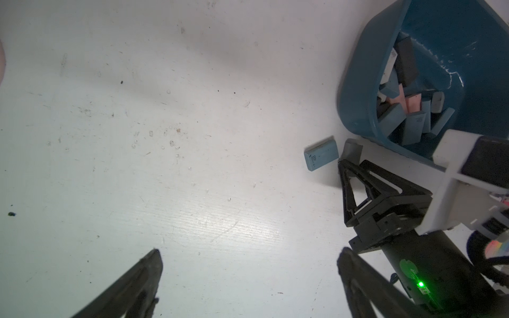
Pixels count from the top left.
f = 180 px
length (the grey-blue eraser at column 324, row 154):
0.05 m
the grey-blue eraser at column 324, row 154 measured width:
0.03 m
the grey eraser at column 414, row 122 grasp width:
0.03 m
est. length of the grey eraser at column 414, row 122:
0.05 m
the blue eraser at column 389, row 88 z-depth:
0.22 m
